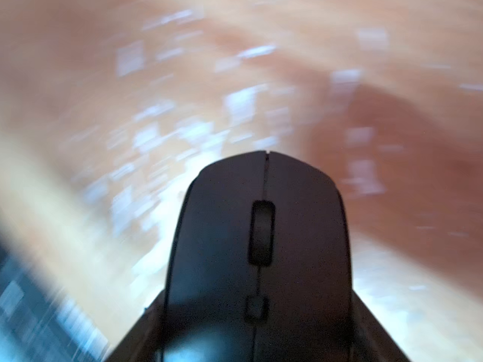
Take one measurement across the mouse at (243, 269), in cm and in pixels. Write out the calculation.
Real size ≈ 5.5 cm
Edge pixels: (168, 269), (350, 269)
Apparent size = 350 − 168 = 182 px
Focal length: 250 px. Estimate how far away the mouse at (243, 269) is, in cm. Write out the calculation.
Distance = focal length × real size ÷ apparent size = 250 × 5.5 ÷ 182 = 7.6 cm
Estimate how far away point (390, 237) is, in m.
0.128
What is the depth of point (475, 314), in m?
0.117
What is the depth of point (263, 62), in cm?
14.9
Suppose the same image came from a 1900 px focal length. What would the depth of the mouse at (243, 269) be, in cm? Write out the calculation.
Distance = focal length × real size ÷ apparent size = 1900 × 5.5 ÷ 182 = 57.4 cm
